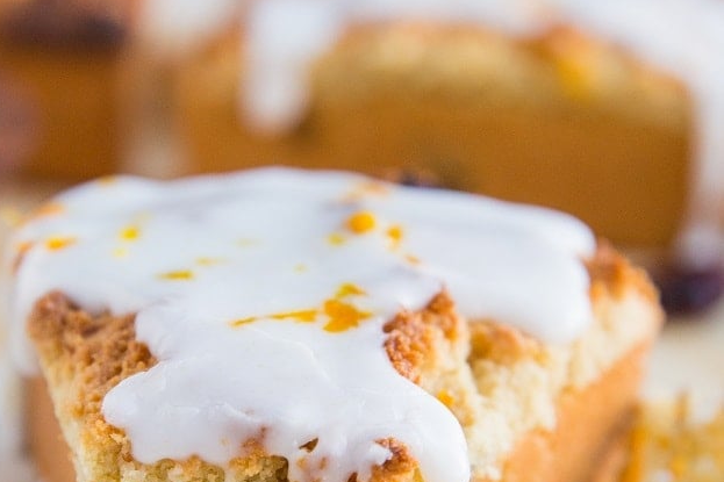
(1) How far into the scene is the white glaze icing at (296, 308), counting from the camera? Report lengths in centimeters.
Solution: 26.4 cm.
